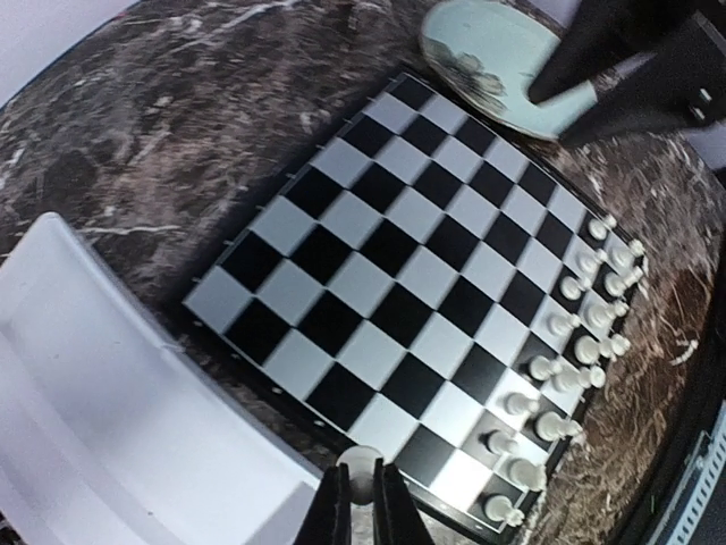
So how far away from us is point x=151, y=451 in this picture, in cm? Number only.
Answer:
21.1
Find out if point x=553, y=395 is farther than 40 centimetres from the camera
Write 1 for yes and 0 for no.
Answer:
0
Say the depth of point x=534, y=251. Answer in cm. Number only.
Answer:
26.7
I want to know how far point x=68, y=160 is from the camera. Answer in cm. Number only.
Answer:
26.2
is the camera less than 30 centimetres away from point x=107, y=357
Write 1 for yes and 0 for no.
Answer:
1
